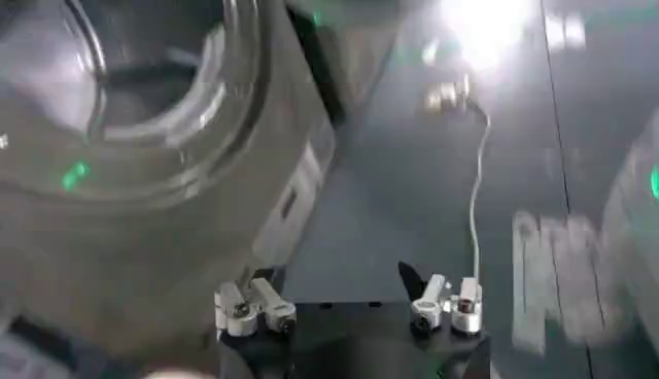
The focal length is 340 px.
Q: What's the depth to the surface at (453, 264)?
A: 45.2cm from the camera.
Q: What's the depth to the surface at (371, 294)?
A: 46.0cm from the camera.
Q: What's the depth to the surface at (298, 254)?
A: 55.8cm from the camera.
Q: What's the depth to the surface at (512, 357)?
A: 35.2cm from the camera.
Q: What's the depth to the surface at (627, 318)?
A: 34.5cm from the camera.
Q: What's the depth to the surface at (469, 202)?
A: 52.2cm from the camera.
